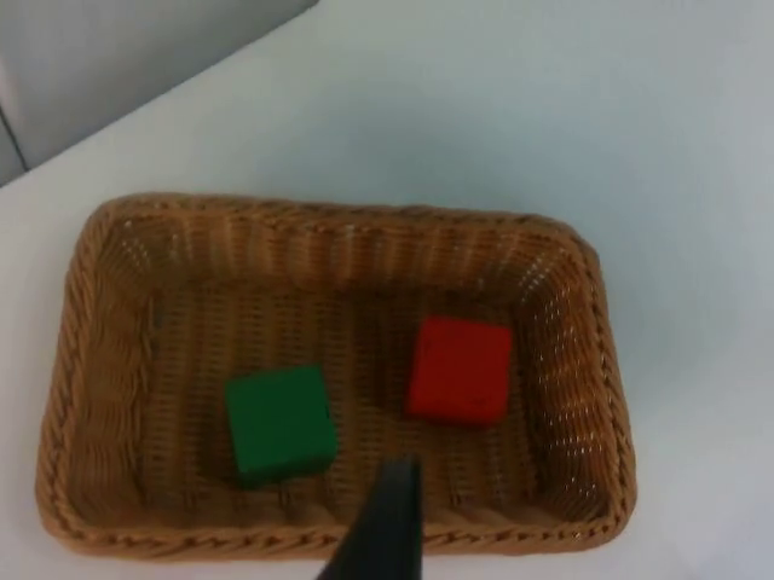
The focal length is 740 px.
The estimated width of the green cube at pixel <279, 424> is 2 in.
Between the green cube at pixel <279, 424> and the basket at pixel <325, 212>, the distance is 5 in.
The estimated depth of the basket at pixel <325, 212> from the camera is 17 in.
